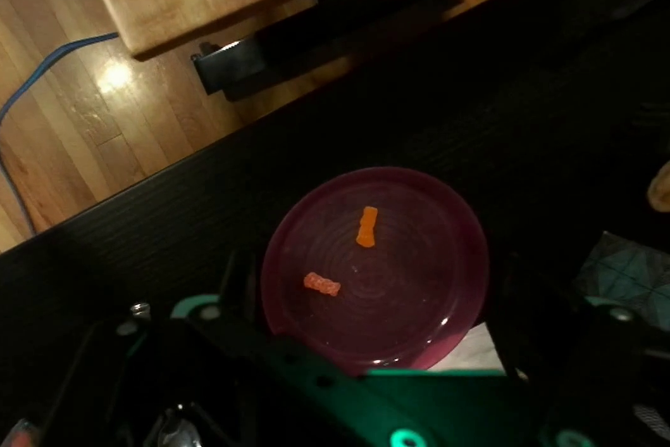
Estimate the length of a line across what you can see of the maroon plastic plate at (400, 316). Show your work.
Real size ~ 18.1 cm
Opposite edges: (284, 217), (474, 320)
Size in the image = sqrt((474 - 284)**2 + (320 - 217)**2) = 216 px
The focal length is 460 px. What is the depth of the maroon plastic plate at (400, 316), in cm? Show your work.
Distance = focal length * real size / size in the image = 460 * 18.1 / 216 = 38.5 cm
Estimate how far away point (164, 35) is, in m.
0.289
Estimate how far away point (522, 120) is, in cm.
37.3
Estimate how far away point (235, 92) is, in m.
1.058
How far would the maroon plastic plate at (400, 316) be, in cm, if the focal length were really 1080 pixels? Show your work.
Distance = focal length * real size / size in the image = 1080 * 18.1 / 216 = 90.5 cm
